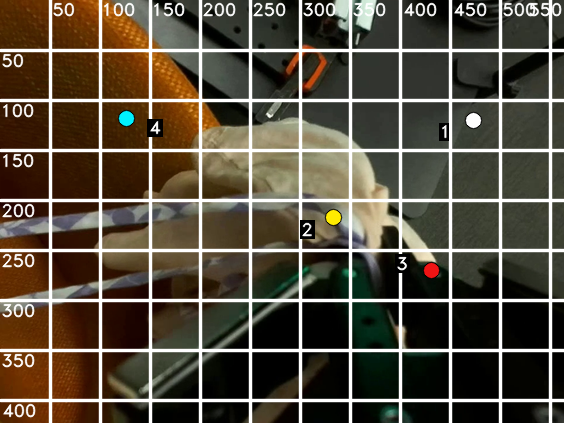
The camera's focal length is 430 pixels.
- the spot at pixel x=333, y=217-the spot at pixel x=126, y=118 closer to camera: spot at pixel x=333, y=217
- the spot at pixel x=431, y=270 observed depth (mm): 129
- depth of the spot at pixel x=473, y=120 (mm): 1480
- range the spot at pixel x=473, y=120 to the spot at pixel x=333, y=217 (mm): 1514
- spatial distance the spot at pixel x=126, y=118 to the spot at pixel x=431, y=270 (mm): 292
